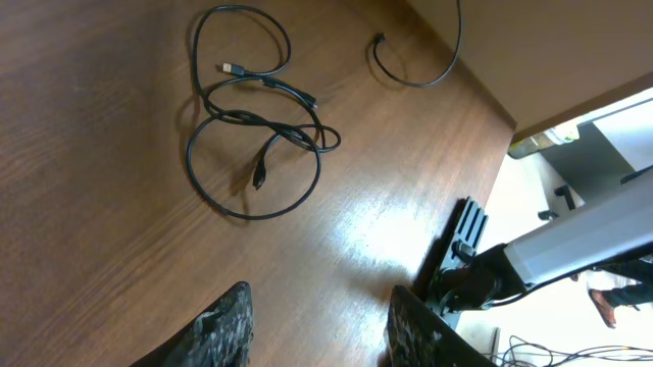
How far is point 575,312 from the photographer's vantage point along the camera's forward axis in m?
2.08

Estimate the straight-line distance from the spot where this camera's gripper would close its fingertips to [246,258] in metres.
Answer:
0.35

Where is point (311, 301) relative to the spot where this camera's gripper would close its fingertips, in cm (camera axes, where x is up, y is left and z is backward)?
(-12.5, 2.0, -35.3)

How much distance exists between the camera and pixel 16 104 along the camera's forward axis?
36.6 cm

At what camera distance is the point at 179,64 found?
0.47 meters

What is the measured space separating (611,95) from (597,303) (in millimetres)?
2186

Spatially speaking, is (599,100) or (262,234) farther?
(599,100)

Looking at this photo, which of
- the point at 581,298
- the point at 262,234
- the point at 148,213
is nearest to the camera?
the point at 148,213

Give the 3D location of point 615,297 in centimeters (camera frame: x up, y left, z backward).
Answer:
(-74.3, -189.2, -215.0)

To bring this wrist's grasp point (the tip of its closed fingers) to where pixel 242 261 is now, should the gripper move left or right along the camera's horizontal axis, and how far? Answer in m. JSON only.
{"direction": "left", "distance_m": 0.108}

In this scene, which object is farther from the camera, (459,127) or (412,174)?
(459,127)

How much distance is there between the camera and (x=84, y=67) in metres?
0.41

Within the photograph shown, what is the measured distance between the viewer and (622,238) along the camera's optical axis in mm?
326

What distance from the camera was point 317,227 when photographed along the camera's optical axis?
0.49 meters

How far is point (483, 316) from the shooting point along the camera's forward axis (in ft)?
5.59

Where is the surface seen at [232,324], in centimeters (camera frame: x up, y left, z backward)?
(-3.0, 2.0, -7.0)

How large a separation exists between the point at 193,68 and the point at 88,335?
0.36 metres

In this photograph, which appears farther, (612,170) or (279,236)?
(612,170)

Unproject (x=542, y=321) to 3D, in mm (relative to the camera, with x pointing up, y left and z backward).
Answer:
(-799, -1248, -1902)

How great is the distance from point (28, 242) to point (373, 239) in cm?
42.7

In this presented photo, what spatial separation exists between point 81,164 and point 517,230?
2272 millimetres

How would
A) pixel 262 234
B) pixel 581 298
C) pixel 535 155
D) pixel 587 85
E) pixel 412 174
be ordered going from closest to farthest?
pixel 262 234 < pixel 412 174 < pixel 587 85 < pixel 581 298 < pixel 535 155

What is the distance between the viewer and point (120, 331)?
34.3 centimetres

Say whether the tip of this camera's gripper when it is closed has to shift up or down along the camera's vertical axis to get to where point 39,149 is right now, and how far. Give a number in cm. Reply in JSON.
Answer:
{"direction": "up", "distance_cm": 7.2}

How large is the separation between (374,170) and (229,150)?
249 mm

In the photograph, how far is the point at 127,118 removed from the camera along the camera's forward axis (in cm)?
41.6

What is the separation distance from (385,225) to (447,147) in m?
0.26
